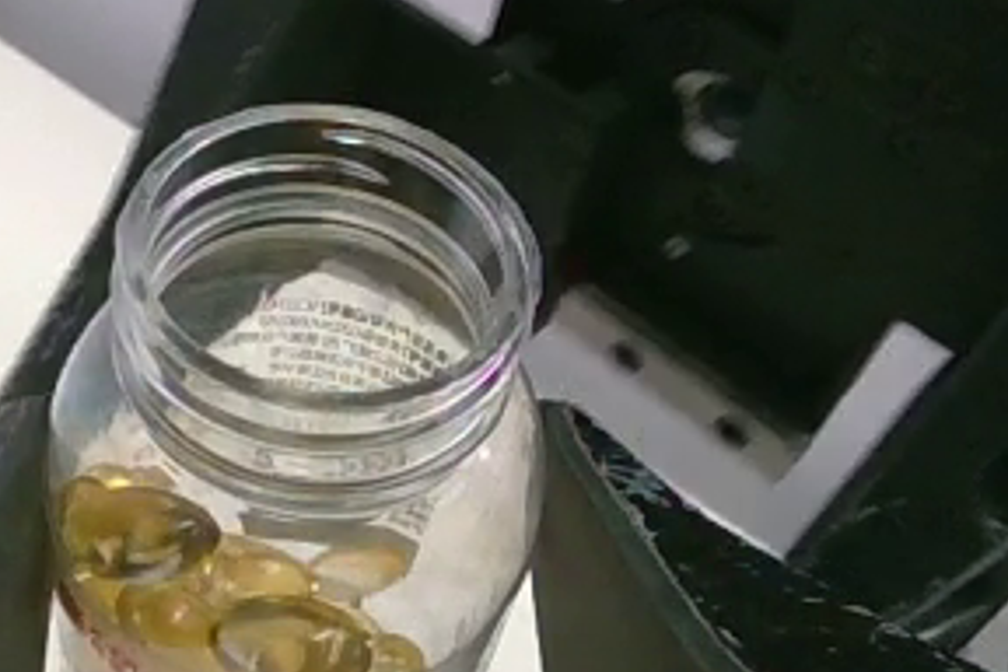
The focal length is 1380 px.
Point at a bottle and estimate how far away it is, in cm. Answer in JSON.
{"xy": [295, 428], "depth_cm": 11.2}
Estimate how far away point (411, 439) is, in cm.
11.4
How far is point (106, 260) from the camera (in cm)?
18.9
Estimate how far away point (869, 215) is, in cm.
17.5
